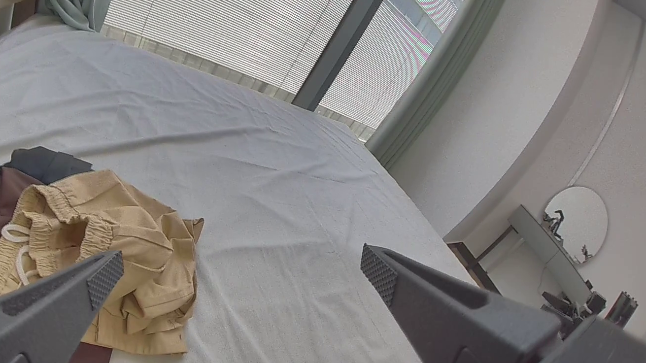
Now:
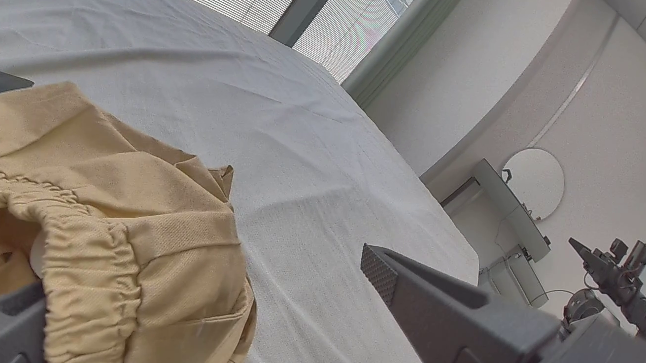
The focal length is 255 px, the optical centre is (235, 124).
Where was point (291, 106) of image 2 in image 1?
[288, 171]
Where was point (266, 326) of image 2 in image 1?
[207, 318]
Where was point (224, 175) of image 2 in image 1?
[197, 223]
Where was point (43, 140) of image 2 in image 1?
[95, 199]
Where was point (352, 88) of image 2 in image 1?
[383, 138]
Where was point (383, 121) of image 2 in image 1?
[414, 171]
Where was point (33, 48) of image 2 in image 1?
[92, 138]
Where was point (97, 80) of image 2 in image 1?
[130, 159]
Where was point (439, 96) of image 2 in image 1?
[469, 144]
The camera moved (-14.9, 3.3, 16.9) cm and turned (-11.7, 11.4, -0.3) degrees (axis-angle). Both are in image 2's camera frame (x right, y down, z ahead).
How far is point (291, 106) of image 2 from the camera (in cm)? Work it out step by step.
Match in image 1: (288, 171)
Lens distortion: small
Corrected for the turn = (288, 171) rotated by (11.7, -11.4, 0.3) degrees = (236, 118)
Shift in x = 236 - 291 = -55 px
Pixels from centre = 236 - 235 = 1 px
Depth = (focal length * move right - pixels from centre * move ahead) / shift = (255 * (-14.9) - 1 * 16.9) / (-55) = (-3799.5 - 16.9) / (-55) = -3816.4 / (-55) = 69.4 cm
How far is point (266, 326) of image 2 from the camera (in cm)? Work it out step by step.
Match in image 1: (207, 318)
Lens distortion: too large to triangulate
Depth: about 21.2 cm
